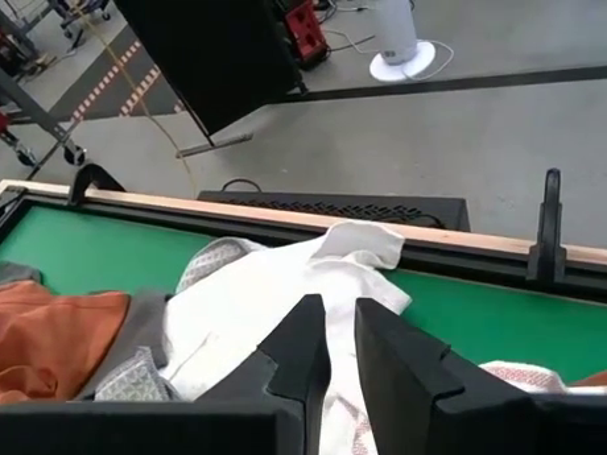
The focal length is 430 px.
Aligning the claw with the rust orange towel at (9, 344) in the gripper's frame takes 26.2 cm left and 15.7 cm down.
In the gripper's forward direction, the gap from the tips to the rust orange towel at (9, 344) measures 21.7 cm.
